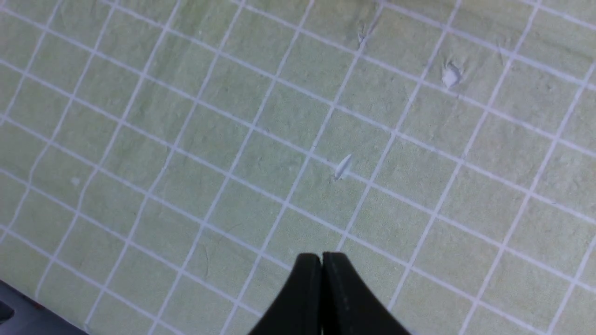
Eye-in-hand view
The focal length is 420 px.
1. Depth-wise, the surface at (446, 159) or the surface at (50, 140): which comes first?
The surface at (446, 159).
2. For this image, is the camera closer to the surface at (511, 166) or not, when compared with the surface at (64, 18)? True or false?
True.
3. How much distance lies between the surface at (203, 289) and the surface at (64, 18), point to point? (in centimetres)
Roughly 24.5 cm.
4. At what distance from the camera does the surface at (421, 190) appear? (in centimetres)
Roughly 29.7 cm.
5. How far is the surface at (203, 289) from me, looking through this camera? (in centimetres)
Roughly 31.4 cm.
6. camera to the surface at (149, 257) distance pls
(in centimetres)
Roughly 32.1 cm.
